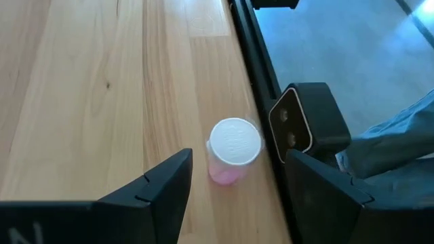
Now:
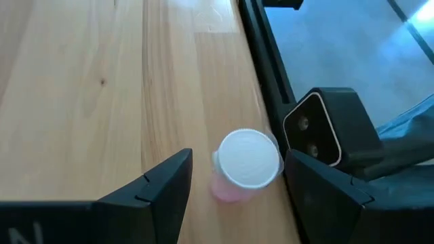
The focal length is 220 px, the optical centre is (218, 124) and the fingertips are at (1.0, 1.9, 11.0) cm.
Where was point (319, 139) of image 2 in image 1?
[295, 129]
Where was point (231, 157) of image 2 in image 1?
[221, 141]
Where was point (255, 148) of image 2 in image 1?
[241, 133]
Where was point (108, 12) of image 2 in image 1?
[111, 22]
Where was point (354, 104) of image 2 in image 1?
[326, 97]
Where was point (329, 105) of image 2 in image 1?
[303, 98]
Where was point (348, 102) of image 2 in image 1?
[320, 95]
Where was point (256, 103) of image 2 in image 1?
[246, 99]
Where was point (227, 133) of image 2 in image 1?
[216, 122]
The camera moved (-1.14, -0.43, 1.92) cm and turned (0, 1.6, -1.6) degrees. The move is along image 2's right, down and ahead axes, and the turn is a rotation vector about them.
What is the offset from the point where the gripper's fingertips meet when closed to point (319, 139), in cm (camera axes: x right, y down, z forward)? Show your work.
Match in image 1: (295, 129)
Lens distortion: small
Without the rotation = (295, 129) rotated by (0, -1.6, 1.6) degrees = (288, 131)
Parallax in x = 288 − 319 = -31 px
Pixels from centre = 288 − 218 = 70 px
Depth = (focal length × move right − pixels from centre × move ahead) / parallax = (220 × (-1.14) − 70 × 1.92) / (-31) = (-250.8 − 134.4) / (-31) = -385.2 / (-31) = 12.4 cm
Right of the camera = (x − centre x) × depth / focal length = (319 − 218) × 12.4 / 220 = 5.7 cm
Down from the camera = (y − centre y) × depth / focal length = (139 − 124) × 12.4 / 220 = 0.8 cm
Offset = (right, down, depth) − fingertips = (5.7, 0.8, 12.4) − (1.0, 1.9, 11.0) = (4.7, -1.1, 1.4) cm
Would closing now pinch that exact spot? no
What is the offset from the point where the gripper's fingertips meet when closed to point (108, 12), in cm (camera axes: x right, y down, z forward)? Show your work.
Match in image 1: (111, 22)
Lens distortion: small
Without the rotation = (111, 22) rotated by (0, -1.6, 1.6) degrees = (106, 17)
Parallax in y = 17 − 12 = 5 px, too small to triangulate
Estimated depth ≈ 20.8 cm
Right of the camera ≈ -10.6 cm
Down from the camera ≈ -10.7 cm
Offset = (right, down, depth) − fingertips = (-10.6, -10.7, 20.8) − (1.0, 1.9, 11.0) = (-11.6, -12.6, 9.8) cm
Would closing now pinch that exact spot? no
